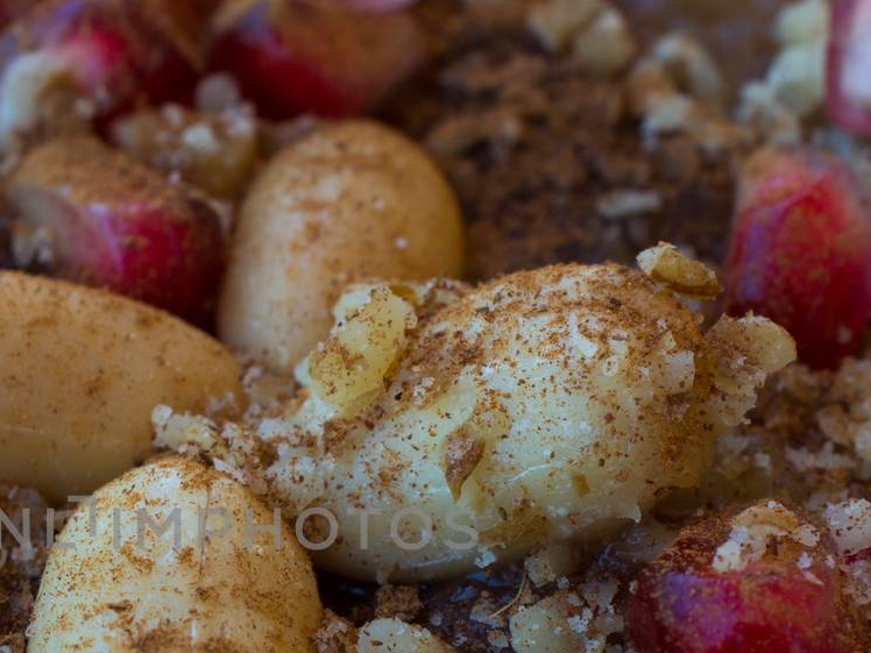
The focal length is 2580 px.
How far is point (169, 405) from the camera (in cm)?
8.2
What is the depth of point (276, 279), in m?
0.09
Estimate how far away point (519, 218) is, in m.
0.09
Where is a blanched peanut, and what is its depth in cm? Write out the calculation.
Position in the image: (507, 414)
Endpoints: (268, 478), (793, 343)
Span in the image = √((793 − 268)² + (478 − 343)²) = 542 px
Actual span ≈ 1.6 cm
Depth = focal length × actual span / span in the image = 2580 × 1.6 / 542 = 7.6 cm
